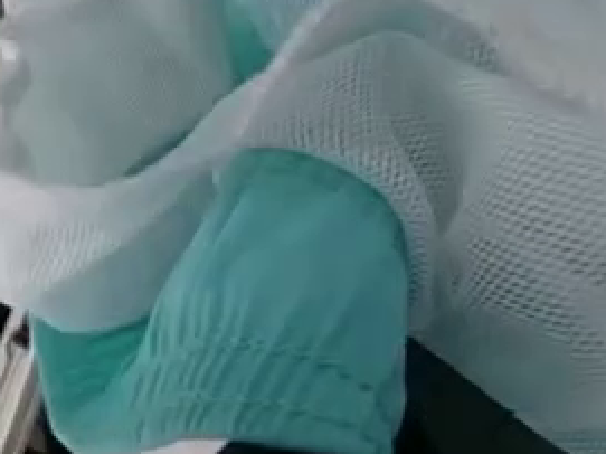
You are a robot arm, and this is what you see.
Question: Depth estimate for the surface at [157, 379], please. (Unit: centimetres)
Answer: 8.5

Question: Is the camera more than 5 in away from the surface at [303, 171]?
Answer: no

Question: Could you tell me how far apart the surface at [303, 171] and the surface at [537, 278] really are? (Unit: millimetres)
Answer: 43

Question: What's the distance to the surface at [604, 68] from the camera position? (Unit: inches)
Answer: 4.6

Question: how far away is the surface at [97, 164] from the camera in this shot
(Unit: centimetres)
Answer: 14.6

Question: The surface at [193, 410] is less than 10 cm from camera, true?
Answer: yes

